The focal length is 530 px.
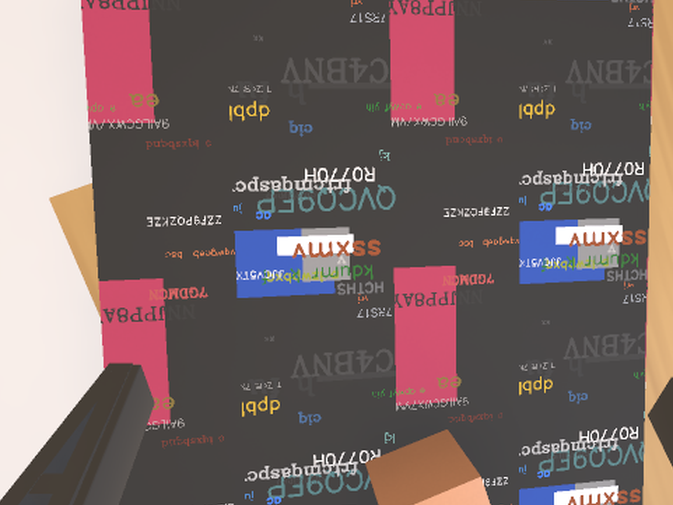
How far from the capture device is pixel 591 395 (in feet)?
0.50

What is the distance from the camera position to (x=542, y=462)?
0.498 ft

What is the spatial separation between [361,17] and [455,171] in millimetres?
46

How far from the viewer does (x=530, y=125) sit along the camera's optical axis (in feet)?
0.46

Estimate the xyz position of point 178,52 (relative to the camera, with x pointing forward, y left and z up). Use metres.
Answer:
(0.128, 0.039, 0.049)

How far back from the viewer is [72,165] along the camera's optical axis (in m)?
0.14

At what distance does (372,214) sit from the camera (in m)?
0.14

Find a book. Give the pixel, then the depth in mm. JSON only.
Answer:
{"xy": [372, 253], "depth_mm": 139}

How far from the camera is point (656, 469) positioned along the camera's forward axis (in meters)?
0.17

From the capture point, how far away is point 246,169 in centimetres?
13.3

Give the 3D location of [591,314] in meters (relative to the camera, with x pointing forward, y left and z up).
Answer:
(0.148, -0.072, -0.017)

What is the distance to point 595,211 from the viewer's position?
145 mm
